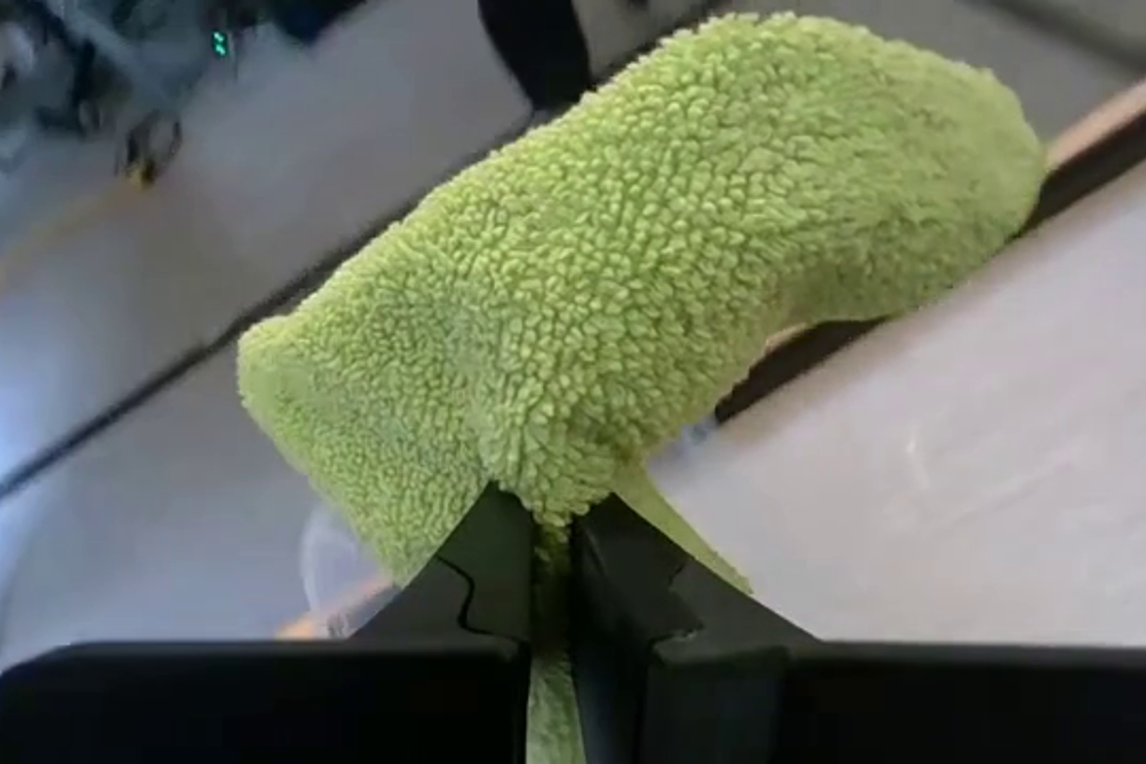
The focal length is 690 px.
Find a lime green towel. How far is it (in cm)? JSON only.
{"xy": [782, 183], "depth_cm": 8.9}
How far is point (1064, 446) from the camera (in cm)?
35.0
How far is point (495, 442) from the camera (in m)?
0.10
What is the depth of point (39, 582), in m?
1.82
